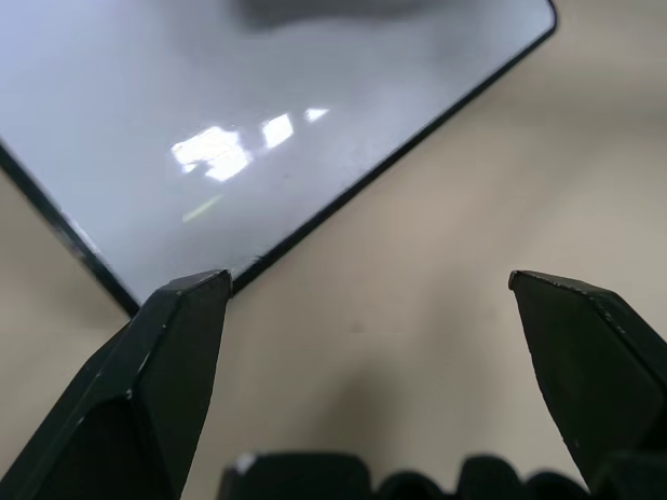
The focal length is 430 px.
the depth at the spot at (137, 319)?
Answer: ~2.8 in
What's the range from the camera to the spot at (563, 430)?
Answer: ~3.2 in
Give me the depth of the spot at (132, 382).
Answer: ~2.3 in
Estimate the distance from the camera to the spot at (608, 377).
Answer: ~2.7 in
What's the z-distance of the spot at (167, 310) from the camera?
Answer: ~2.8 in
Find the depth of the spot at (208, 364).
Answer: ~3.4 in
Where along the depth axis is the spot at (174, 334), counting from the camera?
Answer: ~2.7 in
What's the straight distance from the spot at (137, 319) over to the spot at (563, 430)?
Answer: ~3.2 in
